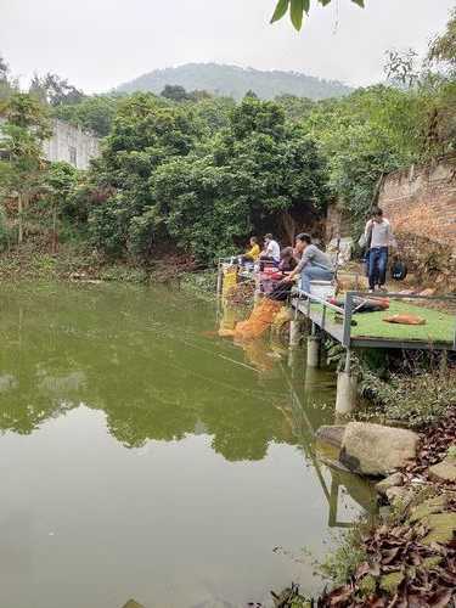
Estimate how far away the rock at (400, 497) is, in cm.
421.1
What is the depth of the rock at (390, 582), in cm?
286.3
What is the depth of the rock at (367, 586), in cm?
295.3
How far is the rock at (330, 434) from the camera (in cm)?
599.6
